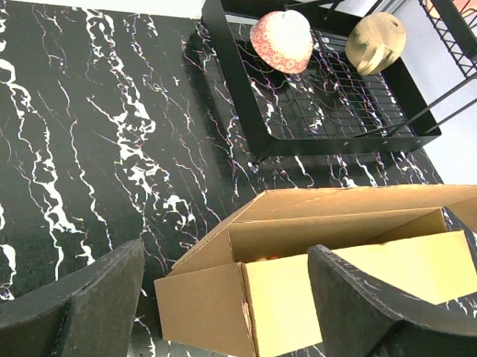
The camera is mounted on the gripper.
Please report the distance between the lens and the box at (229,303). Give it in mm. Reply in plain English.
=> 236 millimeters.
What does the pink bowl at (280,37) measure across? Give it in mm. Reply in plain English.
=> Looks like 106 millimeters.
